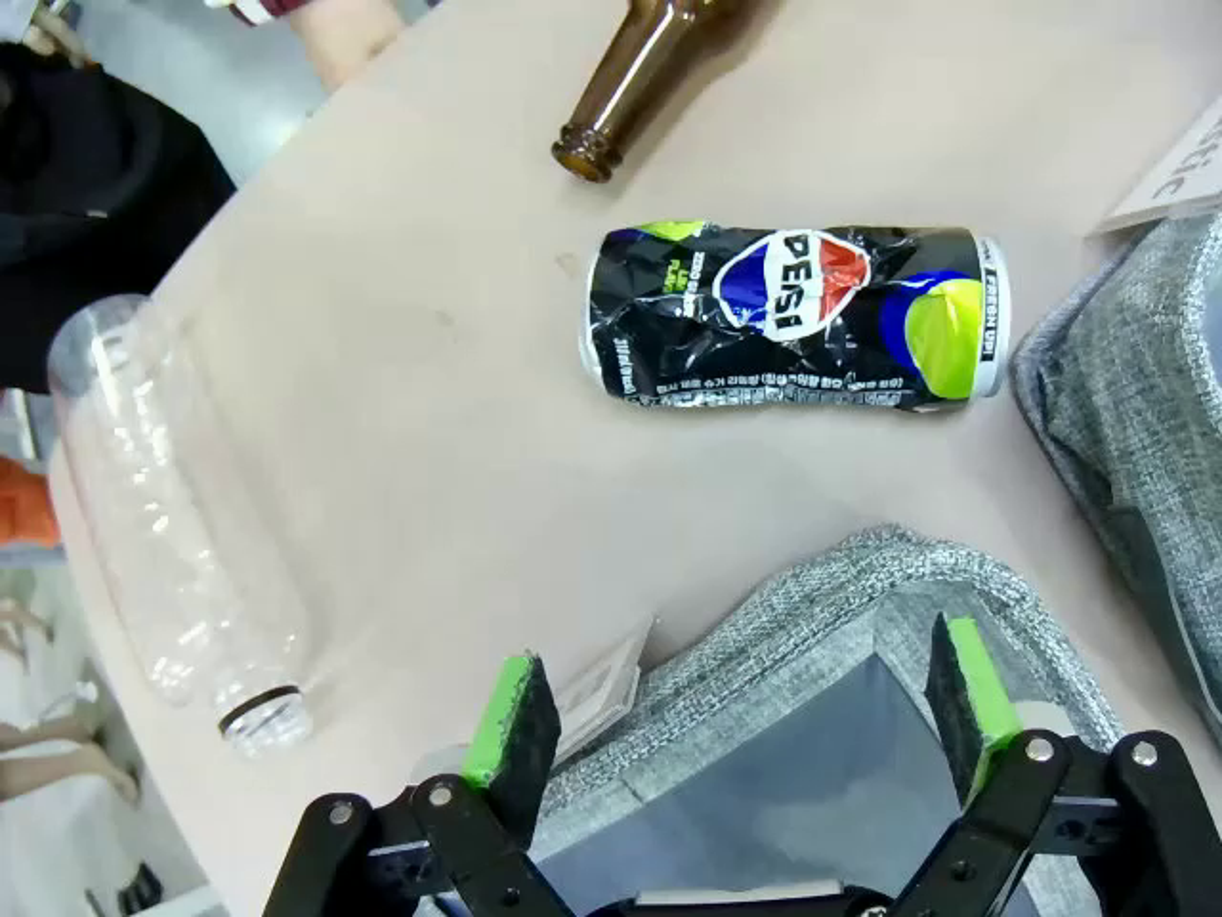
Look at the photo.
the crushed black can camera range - 20 cm
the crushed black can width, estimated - 6 cm
